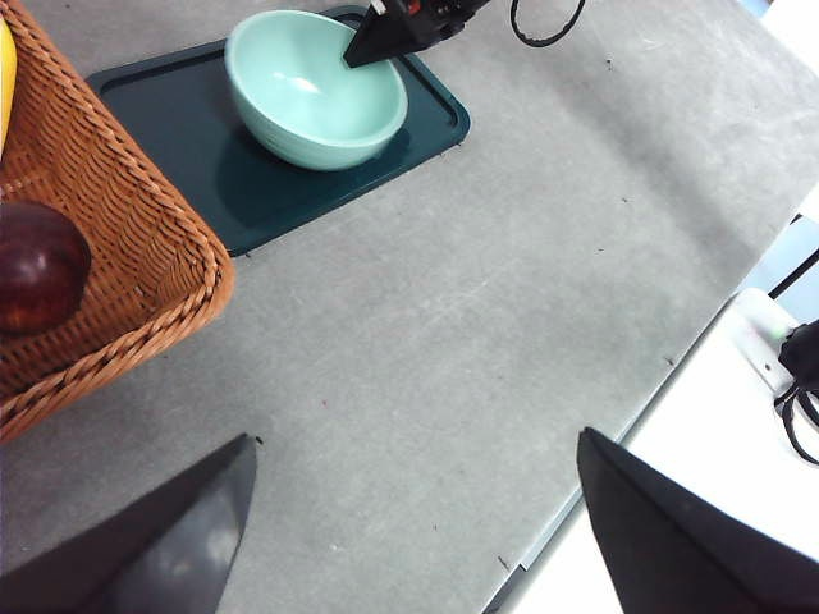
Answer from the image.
Operator: Locate the plum and estimate the distance from the camera (cm).
Robot: column 40, row 261, 27.0 centimeters
